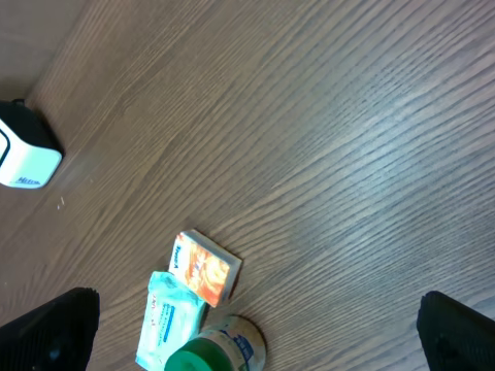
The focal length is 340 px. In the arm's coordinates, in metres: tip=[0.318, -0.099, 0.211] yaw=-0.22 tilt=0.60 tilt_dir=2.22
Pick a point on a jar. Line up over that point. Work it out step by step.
Jar: pixel (227, 348)
Going straight down, the gripper lands at: (379, 213)
Error right in the image ≈ -0.122 m
Error up in the image ≈ -0.129 m
Image right, in the arm's axes = (cos(yaw), sin(yaw)) = (cos(-0.22), sin(-0.22)) = (0.976, -0.218)
Image up, in the arm's axes = (-sin(yaw), cos(yaw)) = (0.218, 0.976)
Move = error right × image right + error up × image up = -0.122 × (0.976, -0.218) + (-0.129) × (0.218, 0.976) = (-0.147, -0.099) m
Target = tip + move = (0.318, -0.099) + (-0.147, -0.099) = (0.171, -0.198) m
Distance to move = √((-0.147)² + (-0.099)²) = 0.177 m
Lined up to begin with (within 0.02 m)? 0.177 ≥ 0.02, so no
